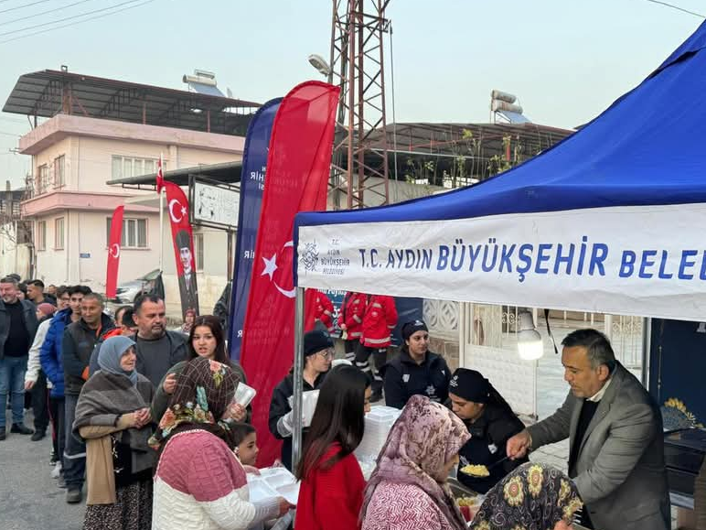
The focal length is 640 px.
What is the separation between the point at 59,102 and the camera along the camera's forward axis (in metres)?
32.5

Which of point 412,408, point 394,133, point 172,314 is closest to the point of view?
point 412,408

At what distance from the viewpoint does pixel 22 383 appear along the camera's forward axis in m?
8.62

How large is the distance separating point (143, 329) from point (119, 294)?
17.6 meters

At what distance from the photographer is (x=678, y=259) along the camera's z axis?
1.94 meters

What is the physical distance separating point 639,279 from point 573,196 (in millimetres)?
394

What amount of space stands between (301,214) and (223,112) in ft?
101

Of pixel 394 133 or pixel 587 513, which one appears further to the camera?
pixel 394 133

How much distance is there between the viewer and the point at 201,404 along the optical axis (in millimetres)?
2926

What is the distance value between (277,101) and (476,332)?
5551mm

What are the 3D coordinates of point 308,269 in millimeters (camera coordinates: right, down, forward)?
(-257, 28, 3779)

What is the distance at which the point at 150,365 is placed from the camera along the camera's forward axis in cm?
540

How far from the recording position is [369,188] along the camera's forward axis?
1393 centimetres

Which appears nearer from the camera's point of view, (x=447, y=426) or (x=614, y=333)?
(x=447, y=426)

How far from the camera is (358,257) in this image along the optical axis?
11.0ft

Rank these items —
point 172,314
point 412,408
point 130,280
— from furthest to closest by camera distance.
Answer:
point 130,280 > point 172,314 > point 412,408

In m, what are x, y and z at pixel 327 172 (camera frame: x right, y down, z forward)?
(-0.20, -0.74, 5.16)

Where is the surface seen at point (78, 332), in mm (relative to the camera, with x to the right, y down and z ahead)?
(-2481, 616, 5969)

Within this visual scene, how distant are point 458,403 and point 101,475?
2295 millimetres

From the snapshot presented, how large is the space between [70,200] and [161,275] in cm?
1228

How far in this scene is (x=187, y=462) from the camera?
9.01ft

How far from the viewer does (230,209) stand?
15419mm

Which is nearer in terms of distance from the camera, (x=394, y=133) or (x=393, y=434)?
(x=393, y=434)
